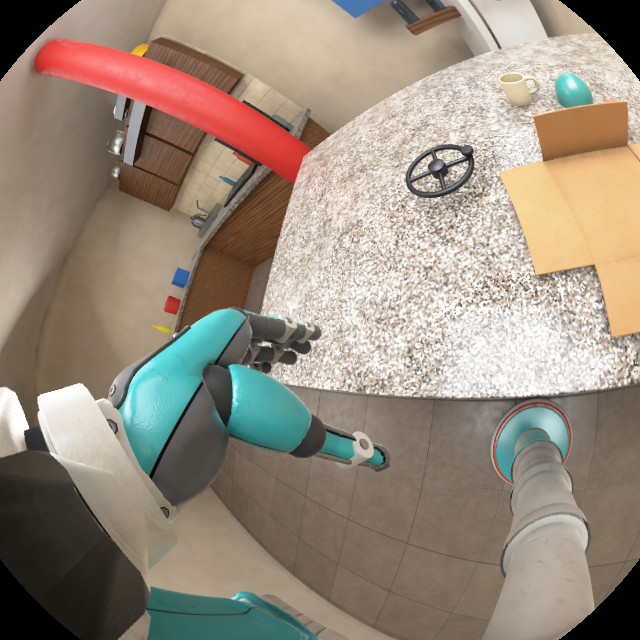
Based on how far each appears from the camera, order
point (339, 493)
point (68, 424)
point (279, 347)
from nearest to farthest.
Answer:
point (68, 424) → point (279, 347) → point (339, 493)

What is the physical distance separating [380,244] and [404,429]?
112.8cm

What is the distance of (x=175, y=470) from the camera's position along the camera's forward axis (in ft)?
0.113

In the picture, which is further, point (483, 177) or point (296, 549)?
point (296, 549)

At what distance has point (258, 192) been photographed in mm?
2047

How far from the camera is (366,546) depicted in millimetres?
1041

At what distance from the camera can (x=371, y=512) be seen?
1138 millimetres

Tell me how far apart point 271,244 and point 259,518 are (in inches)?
126.11

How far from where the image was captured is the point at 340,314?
0.518 meters

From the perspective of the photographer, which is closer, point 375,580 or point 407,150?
point 407,150

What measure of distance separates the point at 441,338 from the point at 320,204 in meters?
0.607

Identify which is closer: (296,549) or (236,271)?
(296,549)

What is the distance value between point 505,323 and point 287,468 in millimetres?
2061

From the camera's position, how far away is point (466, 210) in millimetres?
349

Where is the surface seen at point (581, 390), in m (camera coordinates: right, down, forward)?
(0.317, 0.086, 0.157)

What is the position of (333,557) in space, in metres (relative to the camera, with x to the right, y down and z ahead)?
(0.099, 1.733, 1.145)

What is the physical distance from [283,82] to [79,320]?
400.7 cm

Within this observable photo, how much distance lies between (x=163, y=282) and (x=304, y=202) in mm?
3430

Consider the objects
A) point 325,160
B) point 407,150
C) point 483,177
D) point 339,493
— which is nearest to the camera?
point 483,177

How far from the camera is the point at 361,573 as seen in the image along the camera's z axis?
0.951 metres

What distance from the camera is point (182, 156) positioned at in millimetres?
2008

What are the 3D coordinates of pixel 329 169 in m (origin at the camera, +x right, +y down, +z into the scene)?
(0.036, -0.567, 0.785)

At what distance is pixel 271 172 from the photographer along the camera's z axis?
1.794 m
